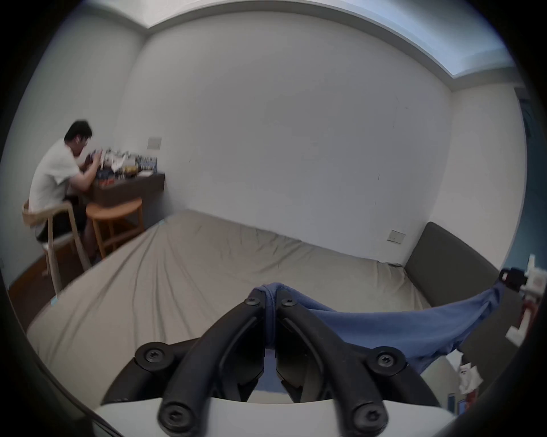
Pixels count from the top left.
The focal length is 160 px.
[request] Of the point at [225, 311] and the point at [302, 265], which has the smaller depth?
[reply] The point at [225, 311].
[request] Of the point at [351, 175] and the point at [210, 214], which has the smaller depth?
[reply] The point at [351, 175].
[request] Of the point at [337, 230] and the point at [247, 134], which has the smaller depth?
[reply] The point at [247, 134].
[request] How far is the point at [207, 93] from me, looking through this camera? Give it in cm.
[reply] 88.6 cm.
